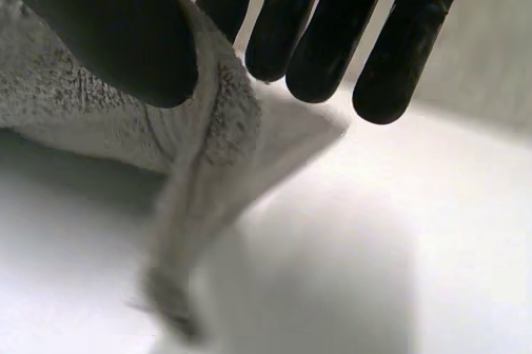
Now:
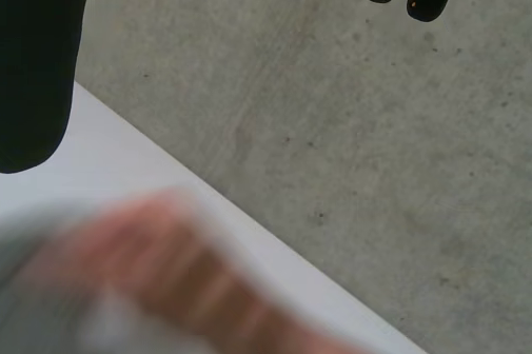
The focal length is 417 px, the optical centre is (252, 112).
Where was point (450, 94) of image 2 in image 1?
out of view
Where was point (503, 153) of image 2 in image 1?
out of view
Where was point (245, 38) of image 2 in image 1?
out of view
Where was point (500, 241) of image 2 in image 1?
out of view
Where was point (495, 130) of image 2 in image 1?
out of view
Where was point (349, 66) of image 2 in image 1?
out of view
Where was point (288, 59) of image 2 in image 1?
out of view
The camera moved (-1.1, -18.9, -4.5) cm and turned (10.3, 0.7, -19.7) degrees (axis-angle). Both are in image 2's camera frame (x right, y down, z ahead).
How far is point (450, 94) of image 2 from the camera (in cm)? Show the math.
Same point in image 1: out of view, so can't triangulate
Estimated depth ~ 60.0 cm
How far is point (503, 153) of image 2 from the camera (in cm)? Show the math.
Same point in image 1: out of view, so can't triangulate
Estimated depth ~ 57.5 cm
